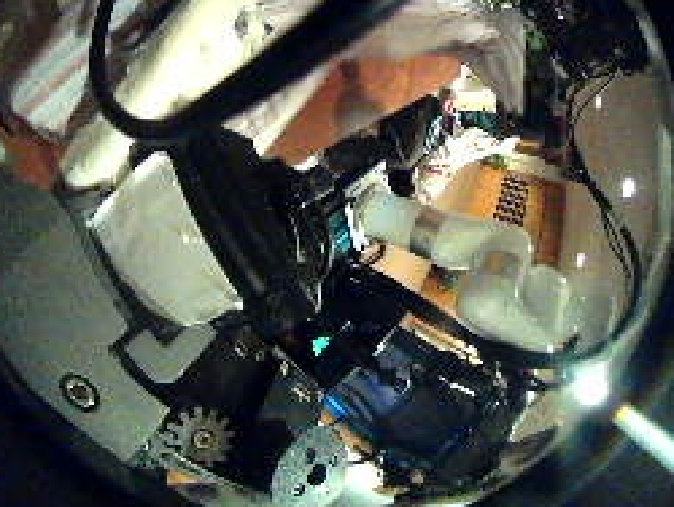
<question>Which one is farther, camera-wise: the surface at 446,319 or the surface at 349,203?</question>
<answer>the surface at 349,203</answer>
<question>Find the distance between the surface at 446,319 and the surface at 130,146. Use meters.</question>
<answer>approximately 0.402 m</answer>
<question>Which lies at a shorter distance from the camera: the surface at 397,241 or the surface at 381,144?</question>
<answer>the surface at 397,241</answer>
